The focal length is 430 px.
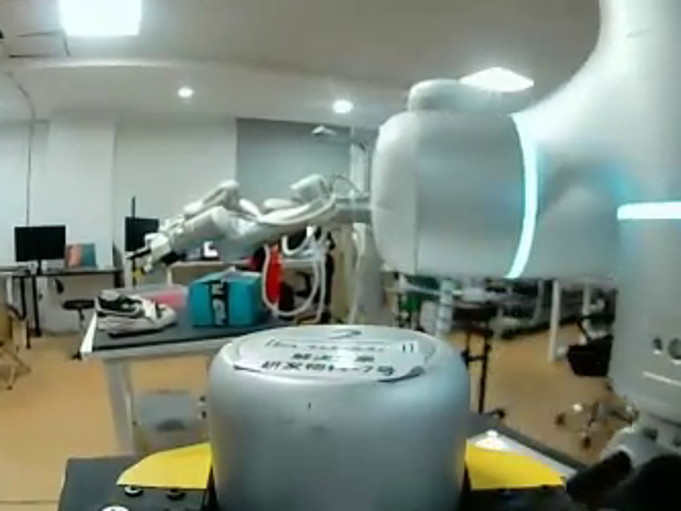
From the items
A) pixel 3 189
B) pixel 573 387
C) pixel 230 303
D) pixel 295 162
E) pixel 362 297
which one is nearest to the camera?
pixel 230 303

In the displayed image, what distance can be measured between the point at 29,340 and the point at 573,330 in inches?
224.01

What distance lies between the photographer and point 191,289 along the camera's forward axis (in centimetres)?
145.1

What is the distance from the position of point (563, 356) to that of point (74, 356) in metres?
4.358

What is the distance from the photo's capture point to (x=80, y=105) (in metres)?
3.885

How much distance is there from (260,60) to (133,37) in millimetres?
1192

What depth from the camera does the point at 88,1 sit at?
2108 millimetres

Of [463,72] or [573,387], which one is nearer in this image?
[573,387]

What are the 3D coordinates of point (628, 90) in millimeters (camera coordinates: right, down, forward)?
(108, -62, 128)

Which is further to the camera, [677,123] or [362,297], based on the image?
[362,297]

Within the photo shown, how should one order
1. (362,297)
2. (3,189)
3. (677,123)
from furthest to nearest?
(3,189)
(362,297)
(677,123)

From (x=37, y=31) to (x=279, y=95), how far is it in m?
2.608

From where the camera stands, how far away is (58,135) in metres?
3.962

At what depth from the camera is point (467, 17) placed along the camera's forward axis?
2737 millimetres

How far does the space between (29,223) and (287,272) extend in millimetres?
2996

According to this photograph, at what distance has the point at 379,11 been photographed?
2751 millimetres

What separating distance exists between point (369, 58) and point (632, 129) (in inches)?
154.51

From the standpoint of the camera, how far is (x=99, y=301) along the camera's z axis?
141.0 cm

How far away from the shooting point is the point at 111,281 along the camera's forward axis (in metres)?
4.256

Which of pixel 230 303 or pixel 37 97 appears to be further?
pixel 37 97

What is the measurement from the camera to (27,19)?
2.113 metres

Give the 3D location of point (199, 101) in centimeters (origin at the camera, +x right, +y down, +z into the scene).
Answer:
(-154.8, -169.5, 436.7)

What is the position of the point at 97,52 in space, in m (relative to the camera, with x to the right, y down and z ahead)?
(-2.051, -1.719, 2.938)
